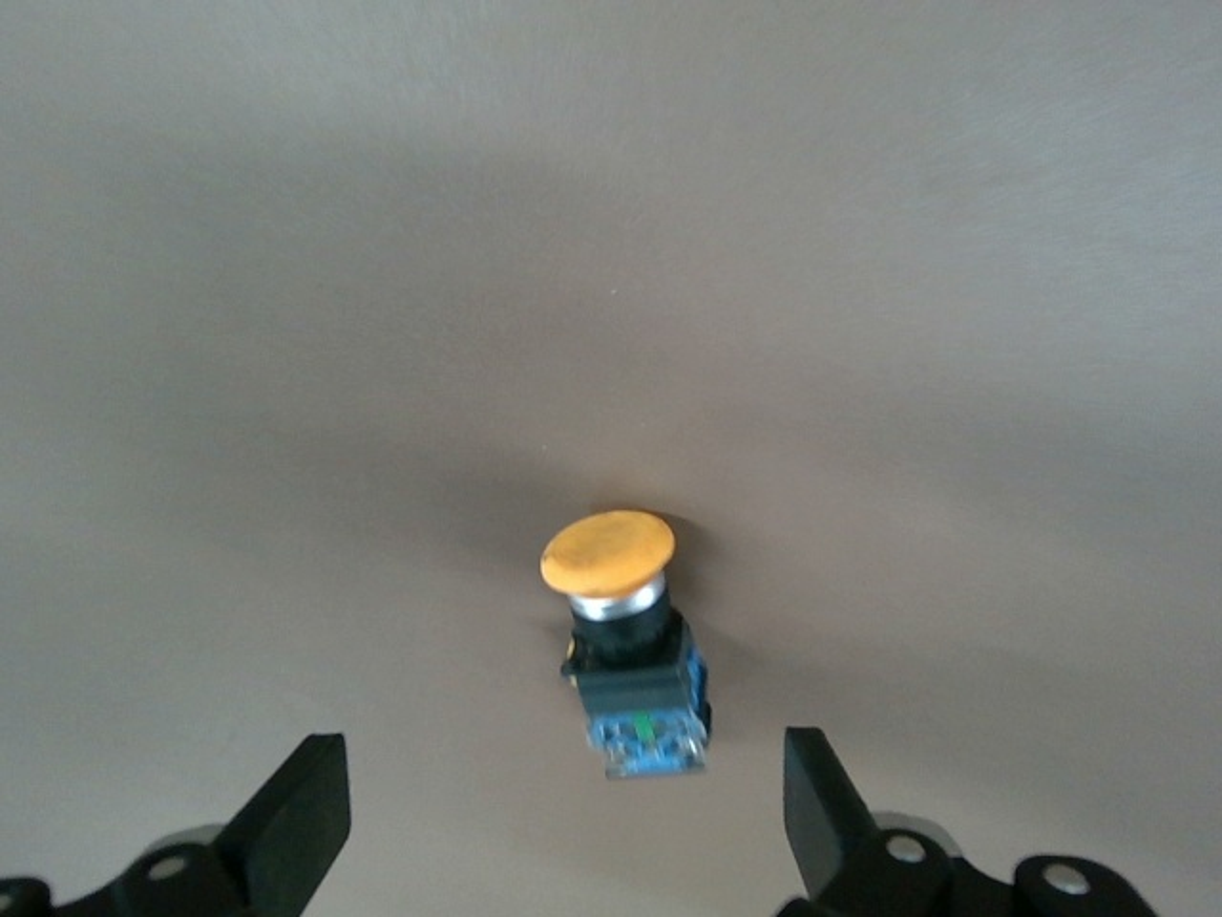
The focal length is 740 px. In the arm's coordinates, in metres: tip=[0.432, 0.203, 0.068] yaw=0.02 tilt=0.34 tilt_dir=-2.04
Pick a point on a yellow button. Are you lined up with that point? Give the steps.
Yellow button: pixel (608, 553)
Where the gripper would land: (608, 618)
Error right in the picture ≈ -0.002 m
Error up in the picture ≈ 0.018 m
Picture right, in the arm's axes = (cos(yaw), sin(yaw)) = (cos(0.02), sin(0.02)) = (1.000, 0.020)
Picture up, in the arm's axes = (-sin(yaw), cos(yaw)) = (-0.020, 1.000)
Move = error right × picture right + error up × picture up = -0.002 × (1.000, 0.020) + 0.018 × (-0.020, 1.000) = (-0.002, 0.018) m
New position = tip + move = (0.432, 0.203) + (-0.002, 0.018) = (0.430, 0.221) m
Length of the move = √((-0.002)² + 0.018²) = 0.018 m
Lined up (within 0.02 m)? 0.018 < 0.02, so yes
